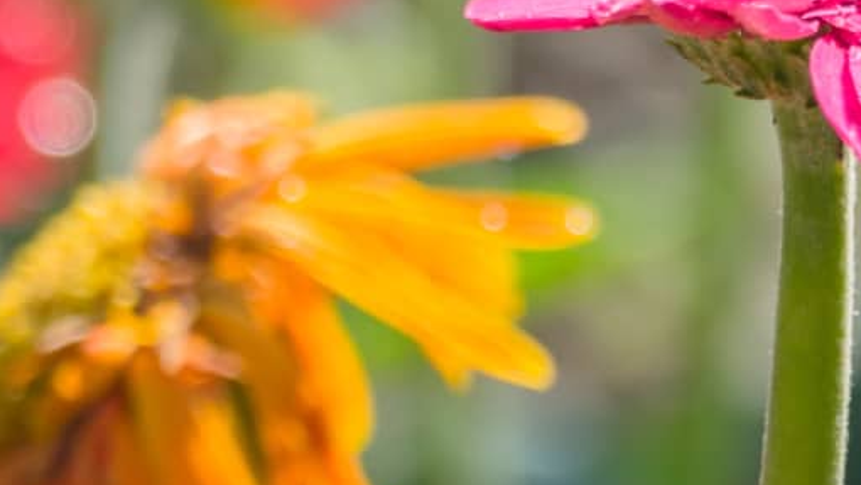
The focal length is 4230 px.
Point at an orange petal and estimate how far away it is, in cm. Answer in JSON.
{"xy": [412, 283], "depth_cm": 31.8}
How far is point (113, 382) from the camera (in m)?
0.316
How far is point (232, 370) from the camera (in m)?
0.315
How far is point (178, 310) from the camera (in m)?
0.317
